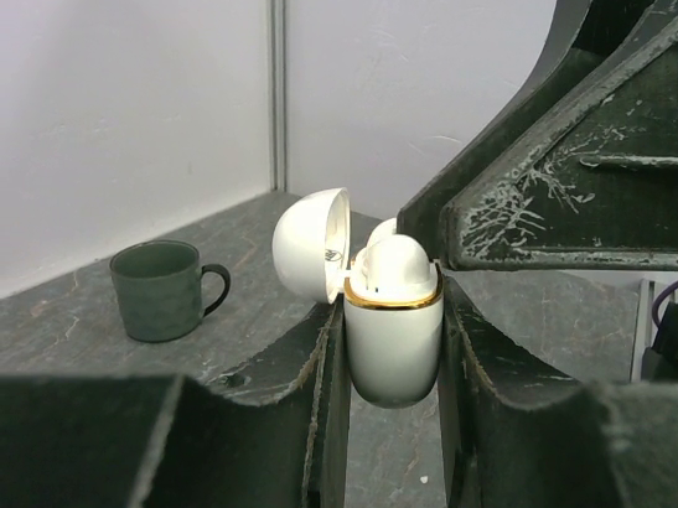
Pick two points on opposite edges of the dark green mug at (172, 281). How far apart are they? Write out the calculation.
Real size ≈ 11.3 cm
Opposite edges: (162, 241), (185, 333)
Apparent size = √((185 - 162)² + (333 - 241)²) = 95 px
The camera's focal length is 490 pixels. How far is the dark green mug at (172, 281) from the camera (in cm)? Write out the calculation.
Depth = focal length · real size / apparent size = 490 · 11.3 / 95 = 58.3 cm
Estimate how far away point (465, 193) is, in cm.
10.2
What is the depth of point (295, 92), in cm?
95.7
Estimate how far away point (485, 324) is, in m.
0.11
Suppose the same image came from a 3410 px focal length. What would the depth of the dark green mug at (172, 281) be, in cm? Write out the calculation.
Depth = focal length · real size / apparent size = 3410 · 11.3 / 95 = 405.6 cm
